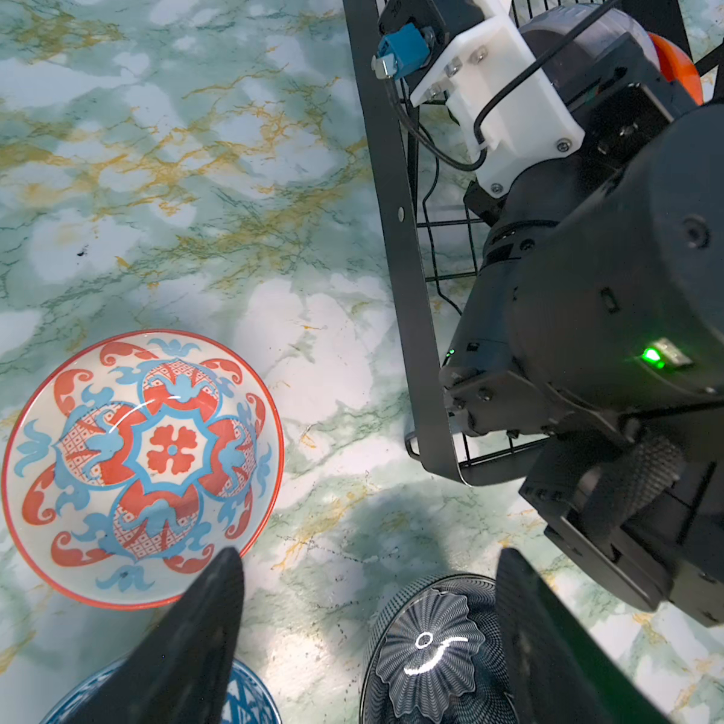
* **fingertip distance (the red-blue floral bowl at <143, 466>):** 19.5 cm
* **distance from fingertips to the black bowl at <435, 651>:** 23.0 cm
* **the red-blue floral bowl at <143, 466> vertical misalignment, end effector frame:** down 8.2 cm
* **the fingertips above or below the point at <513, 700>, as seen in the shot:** above
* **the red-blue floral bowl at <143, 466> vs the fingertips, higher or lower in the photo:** higher
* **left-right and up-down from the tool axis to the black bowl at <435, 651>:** right 4.9 cm; down 20.6 cm
